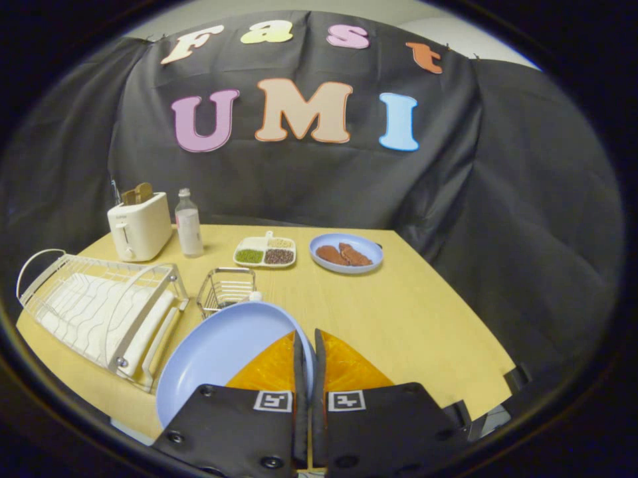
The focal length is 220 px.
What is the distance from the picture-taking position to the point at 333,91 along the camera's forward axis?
2.125 ft

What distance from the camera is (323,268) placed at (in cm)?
52.6

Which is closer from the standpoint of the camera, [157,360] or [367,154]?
[157,360]

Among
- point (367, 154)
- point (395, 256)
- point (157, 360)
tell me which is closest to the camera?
point (157, 360)

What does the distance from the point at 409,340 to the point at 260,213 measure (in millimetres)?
734

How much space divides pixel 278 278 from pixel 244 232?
0.923 ft

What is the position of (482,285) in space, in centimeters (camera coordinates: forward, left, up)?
(71.9, -70.1, -21.5)

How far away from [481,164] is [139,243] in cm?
126.7

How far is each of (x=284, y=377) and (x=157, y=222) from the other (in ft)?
2.042

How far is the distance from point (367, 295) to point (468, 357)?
0.887 ft

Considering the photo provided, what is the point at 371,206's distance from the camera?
0.827 m

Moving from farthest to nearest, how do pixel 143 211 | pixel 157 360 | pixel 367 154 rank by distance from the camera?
pixel 367 154 > pixel 143 211 > pixel 157 360

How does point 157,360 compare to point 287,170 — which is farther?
point 287,170

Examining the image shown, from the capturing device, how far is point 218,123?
0.674m

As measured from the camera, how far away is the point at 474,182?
74.9 centimetres

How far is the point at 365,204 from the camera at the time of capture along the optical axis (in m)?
0.829

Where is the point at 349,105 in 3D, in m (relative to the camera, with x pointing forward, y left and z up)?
(0.676, -0.120, 0.583)

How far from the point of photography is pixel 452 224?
87.0 cm

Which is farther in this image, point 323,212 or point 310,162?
point 323,212

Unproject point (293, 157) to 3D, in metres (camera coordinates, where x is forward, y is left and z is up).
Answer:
(0.758, 0.093, 0.352)

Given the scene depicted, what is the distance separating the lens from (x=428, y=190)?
0.815 m

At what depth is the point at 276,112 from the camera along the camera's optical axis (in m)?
0.675

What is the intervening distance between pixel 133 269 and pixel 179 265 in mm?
163
